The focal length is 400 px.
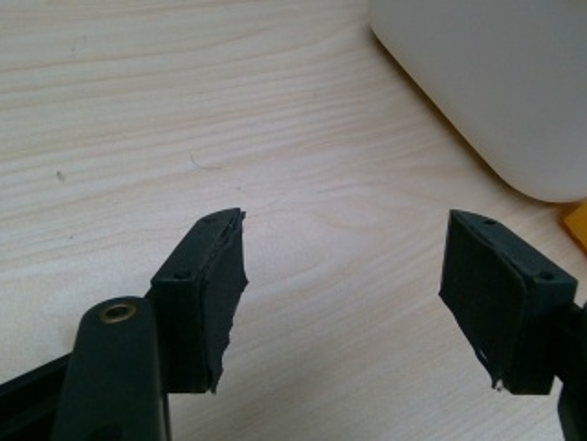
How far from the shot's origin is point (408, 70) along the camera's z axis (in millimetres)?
209

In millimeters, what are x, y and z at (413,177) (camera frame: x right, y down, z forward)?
(57, -20, 186)

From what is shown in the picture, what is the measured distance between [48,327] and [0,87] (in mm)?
118

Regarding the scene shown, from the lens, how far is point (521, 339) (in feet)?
0.223

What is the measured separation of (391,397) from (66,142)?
0.162 meters

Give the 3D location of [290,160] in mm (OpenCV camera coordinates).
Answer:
(-1, -27, 181)

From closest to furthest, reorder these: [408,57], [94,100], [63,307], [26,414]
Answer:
[26,414]
[63,307]
[94,100]
[408,57]

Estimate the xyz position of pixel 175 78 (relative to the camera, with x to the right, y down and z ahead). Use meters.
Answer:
(-0.058, -0.070, 0.199)

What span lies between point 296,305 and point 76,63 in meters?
0.158

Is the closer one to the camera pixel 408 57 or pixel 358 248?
pixel 358 248

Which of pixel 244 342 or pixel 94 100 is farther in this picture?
pixel 94 100

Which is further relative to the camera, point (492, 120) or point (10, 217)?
point (492, 120)

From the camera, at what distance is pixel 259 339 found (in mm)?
138

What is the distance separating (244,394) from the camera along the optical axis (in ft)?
0.420

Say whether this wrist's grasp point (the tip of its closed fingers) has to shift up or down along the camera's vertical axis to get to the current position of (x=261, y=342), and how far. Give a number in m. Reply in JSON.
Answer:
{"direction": "down", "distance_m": 0.034}

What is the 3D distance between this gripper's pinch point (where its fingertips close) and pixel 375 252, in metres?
0.052

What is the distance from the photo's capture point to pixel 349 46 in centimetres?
23.1

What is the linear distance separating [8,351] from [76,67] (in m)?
0.133

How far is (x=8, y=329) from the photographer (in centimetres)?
12.9

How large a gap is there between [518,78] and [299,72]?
10.7 centimetres

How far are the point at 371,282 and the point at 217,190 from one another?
73 millimetres

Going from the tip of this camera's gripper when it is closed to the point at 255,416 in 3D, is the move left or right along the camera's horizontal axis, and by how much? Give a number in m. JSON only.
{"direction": "left", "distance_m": 0.027}

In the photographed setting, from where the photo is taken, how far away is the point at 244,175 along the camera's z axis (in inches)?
6.82

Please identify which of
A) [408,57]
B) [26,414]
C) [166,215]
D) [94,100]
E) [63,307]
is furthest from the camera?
[408,57]

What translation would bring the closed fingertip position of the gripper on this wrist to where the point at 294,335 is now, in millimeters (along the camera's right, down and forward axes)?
(-14, 33, 27)

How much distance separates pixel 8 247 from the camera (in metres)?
0.144

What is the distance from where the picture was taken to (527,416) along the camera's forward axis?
5.30 inches
